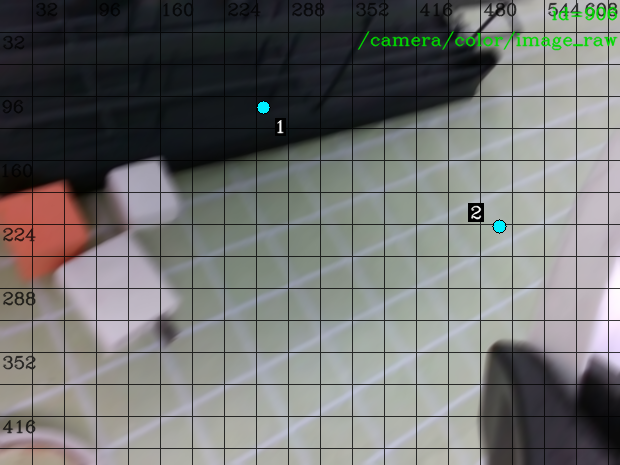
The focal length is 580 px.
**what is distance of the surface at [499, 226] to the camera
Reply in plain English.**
47.8 centimeters from the camera.

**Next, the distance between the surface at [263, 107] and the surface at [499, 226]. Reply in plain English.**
Estimated: 21.3 centimeters.

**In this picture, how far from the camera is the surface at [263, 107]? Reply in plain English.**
Close to 42.8 centimeters.

